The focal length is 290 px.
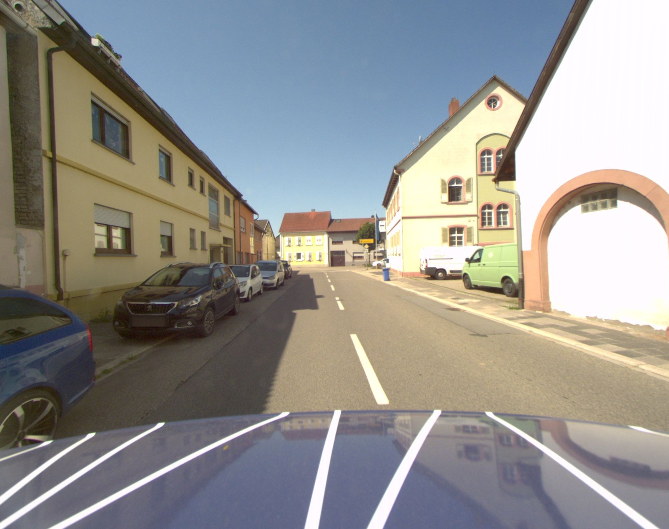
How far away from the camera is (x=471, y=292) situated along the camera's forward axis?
43.0ft

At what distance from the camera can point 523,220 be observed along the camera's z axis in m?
8.08

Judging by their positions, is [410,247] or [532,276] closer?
[532,276]

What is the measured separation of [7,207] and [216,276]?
13.2 ft

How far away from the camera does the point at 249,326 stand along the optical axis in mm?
7909

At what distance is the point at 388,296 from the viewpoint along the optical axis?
42.8ft

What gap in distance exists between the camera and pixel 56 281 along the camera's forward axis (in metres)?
6.76

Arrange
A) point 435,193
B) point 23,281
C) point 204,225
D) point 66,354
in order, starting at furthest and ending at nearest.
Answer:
point 435,193, point 204,225, point 23,281, point 66,354

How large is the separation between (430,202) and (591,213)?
16.0 m

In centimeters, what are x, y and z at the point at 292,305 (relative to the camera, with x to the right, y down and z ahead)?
(-159, 154, 1117)

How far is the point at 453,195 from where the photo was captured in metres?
25.8

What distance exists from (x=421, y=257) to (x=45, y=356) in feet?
67.3

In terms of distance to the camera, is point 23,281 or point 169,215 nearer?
point 23,281

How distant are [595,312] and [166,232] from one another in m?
14.1

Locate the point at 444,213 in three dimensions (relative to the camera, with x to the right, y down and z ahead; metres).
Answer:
(8.24, -3.77, 21.80)

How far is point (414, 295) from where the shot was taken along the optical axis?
1350 cm

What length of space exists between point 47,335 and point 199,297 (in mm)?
3530

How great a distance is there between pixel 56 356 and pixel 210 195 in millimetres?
16961

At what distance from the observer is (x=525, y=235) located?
8.03 metres

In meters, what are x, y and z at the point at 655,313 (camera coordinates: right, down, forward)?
(5.80, 0.89, 5.24)

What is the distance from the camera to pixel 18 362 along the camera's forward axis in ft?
7.62

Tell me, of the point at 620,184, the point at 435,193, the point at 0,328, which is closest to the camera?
the point at 0,328

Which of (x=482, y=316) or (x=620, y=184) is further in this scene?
(x=482, y=316)
